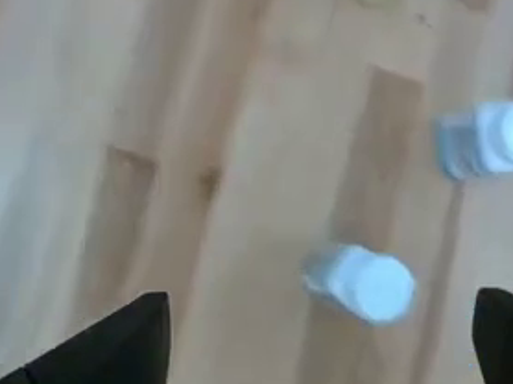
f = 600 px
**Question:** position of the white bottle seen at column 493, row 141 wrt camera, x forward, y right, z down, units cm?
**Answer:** [40.3, 15.3, -5.0]

